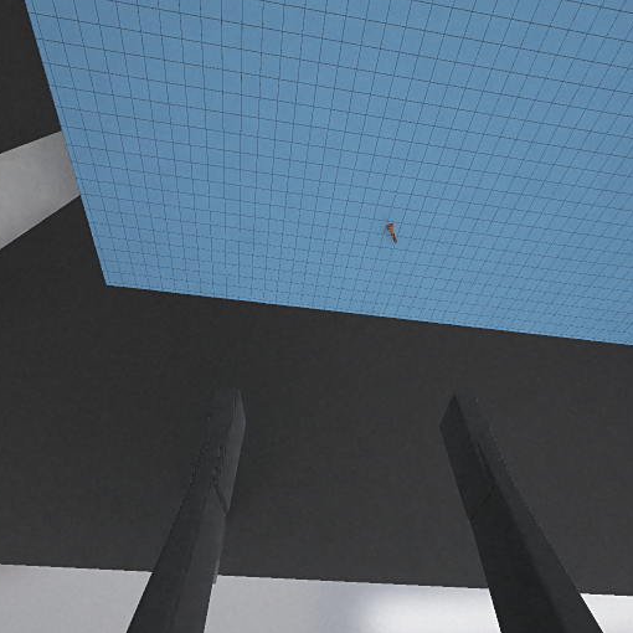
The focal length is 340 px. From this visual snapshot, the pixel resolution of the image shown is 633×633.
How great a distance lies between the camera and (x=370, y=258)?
0.336 meters

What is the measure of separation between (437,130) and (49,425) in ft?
7.097

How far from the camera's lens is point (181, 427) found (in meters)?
1.723

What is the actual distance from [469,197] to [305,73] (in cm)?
16.9

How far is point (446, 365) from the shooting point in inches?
56.27

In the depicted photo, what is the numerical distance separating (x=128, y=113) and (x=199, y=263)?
0.136 meters

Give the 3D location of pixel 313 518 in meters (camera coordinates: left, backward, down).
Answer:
(0.023, -2.484, 1.455)

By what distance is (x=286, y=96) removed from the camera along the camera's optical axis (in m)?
0.246

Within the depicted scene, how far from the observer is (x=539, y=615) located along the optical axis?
68mm

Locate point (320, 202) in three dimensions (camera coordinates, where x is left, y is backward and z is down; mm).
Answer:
(-4, -299, -101)

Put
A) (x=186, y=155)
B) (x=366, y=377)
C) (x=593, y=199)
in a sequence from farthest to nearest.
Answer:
(x=366, y=377) → (x=593, y=199) → (x=186, y=155)

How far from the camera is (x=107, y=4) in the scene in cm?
21.1

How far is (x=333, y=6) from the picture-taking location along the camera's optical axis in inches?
8.44

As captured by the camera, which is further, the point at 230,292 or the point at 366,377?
the point at 366,377

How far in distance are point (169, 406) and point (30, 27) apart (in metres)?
1.389

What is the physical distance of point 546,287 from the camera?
36.0 cm

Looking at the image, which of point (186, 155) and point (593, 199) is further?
point (593, 199)

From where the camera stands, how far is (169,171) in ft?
0.918

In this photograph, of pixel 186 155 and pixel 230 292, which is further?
pixel 230 292

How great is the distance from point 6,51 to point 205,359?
1.048m

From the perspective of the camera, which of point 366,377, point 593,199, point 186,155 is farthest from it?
point 366,377

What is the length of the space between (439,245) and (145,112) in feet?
0.900

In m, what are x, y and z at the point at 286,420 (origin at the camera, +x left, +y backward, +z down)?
(0.150, -1.683, 0.511)
